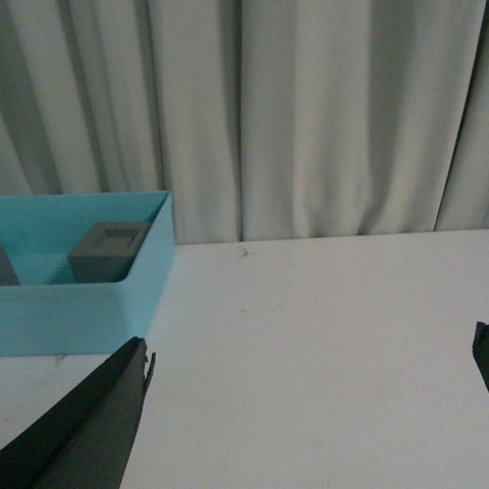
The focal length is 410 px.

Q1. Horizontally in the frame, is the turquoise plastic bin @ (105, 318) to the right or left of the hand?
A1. left

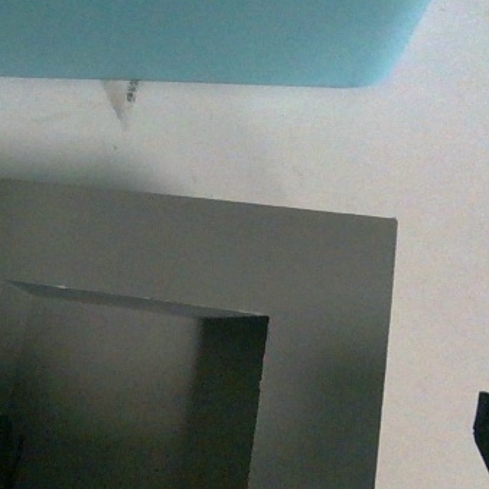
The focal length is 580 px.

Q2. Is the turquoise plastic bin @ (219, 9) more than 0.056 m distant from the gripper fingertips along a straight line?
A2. yes

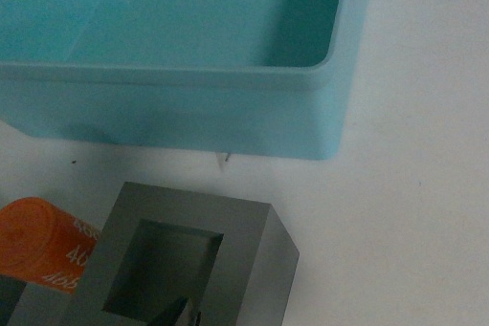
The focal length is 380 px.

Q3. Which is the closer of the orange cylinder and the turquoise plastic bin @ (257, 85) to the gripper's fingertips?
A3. the turquoise plastic bin

